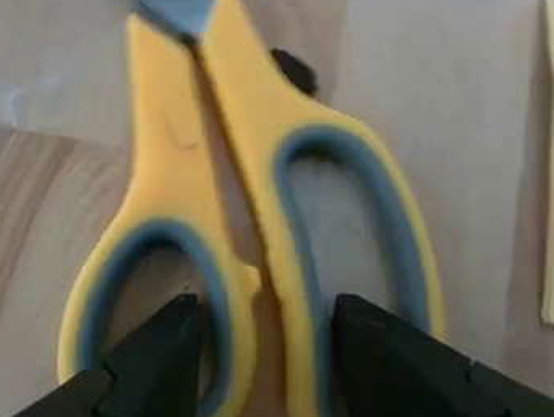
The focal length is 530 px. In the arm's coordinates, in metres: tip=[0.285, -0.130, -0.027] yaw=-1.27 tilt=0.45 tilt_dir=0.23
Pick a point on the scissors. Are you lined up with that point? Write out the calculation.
Scissors: pixel (289, 253)
Spot straight below the gripper: (269, 314)
Gap right in the picture ≈ 0.002 m
Gap up in the picture ≈ 0.012 m
Picture right, in the arm's axes = (cos(yaw), sin(yaw)) = (cos(-1.27), sin(-1.27)) = (0.296, -0.955)
Picture up, in the arm's axes = (-sin(yaw), cos(yaw)) = (0.955, 0.296)
Move = gap right · picture right + gap up · picture up = 0.002 · (0.296, -0.955) + 0.012 · (0.955, 0.296) = (0.012, 0.002) m
Target = tip + move = (0.285, -0.130) + (0.012, 0.002) = (0.297, -0.128) m
Length of the move = √(0.012² + 0.002²) = 0.012 m
Lined up (within 0.02 m)? 0.012 < 0.02, so yes
